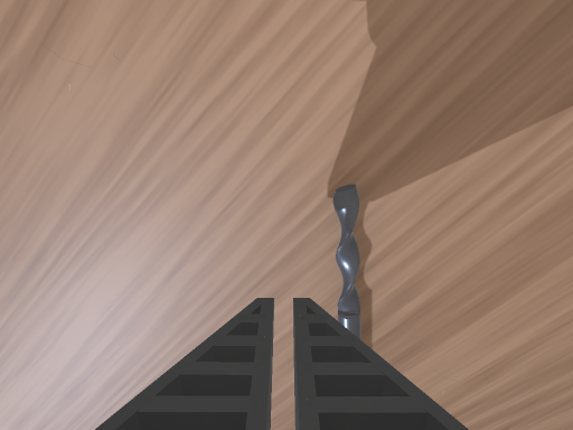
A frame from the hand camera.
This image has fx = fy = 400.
Operator: How far back is the surface at column 73, row 300 relative to the surface at column 411, row 105, as seen by the camera?
(A) 1.0 inches
(B) 1.5 inches
Robot: (B) 1.5 inches
Operator: How far back is the surface at column 319, row 299 relative to the surface at column 543, row 127, as seen by the camera?
(A) 1.2 inches
(B) 3.8 inches
(C) 1.8 inches
(D) 2.6 inches
Robot: (A) 1.2 inches
Operator: How far back is the surface at column 71, row 302 relative to the surface at column 289, row 54, as seen by the camera?
(A) 4.1 inches
(B) 2.6 inches
(C) 1.7 inches
Robot: (C) 1.7 inches
Operator: How far does the surface at column 34, row 174 lie from the point of view of this shot?
(A) 2.5 inches
(B) 5.2 inches
(C) 0.6 inches
(D) 1.2 inches
Robot: (B) 5.2 inches
Operator: how far between the surface at column 34, row 174 and the surface at column 73, row 300
(A) 1.3 inches
(B) 2.0 inches
Robot: (B) 2.0 inches
